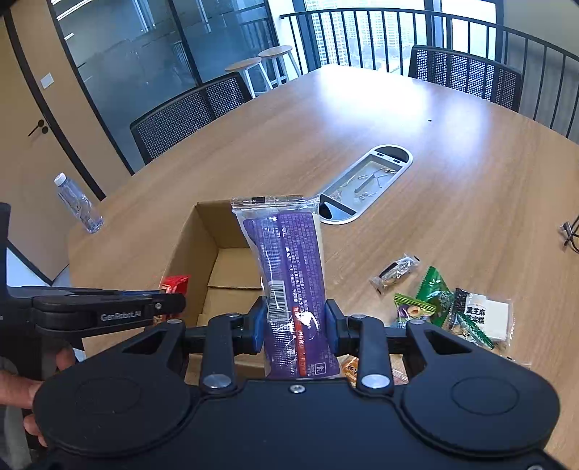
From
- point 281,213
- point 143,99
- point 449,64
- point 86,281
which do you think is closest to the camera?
point 281,213

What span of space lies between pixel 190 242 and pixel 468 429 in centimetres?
34.6

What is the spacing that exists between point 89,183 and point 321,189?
6.301 feet

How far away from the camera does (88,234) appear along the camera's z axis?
22.18 inches

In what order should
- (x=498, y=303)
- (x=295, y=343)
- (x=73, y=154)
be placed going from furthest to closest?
(x=73, y=154) → (x=498, y=303) → (x=295, y=343)

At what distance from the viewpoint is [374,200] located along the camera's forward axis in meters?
0.43

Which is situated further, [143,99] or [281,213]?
[143,99]

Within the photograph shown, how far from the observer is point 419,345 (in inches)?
2.84

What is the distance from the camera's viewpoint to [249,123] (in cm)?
71.8

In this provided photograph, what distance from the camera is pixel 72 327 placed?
0.09 metres

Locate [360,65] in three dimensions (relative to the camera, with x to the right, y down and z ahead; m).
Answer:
(0.481, -1.319, 1.685)

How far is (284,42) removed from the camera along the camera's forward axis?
1.94m

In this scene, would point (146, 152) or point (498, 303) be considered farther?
point (146, 152)

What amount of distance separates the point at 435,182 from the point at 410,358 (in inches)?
17.07

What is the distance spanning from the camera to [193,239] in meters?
0.34

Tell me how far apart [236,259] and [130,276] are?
0.23 metres

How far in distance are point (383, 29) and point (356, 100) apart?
1253 millimetres

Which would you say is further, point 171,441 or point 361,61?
point 361,61

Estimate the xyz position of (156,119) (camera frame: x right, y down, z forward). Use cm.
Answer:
(-49.6, -43.0, 79.4)

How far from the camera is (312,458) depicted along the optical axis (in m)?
0.04

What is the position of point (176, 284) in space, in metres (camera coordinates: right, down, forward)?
(-0.112, 0.040, 0.231)

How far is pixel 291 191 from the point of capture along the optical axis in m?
0.49

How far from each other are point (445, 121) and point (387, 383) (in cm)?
69.0
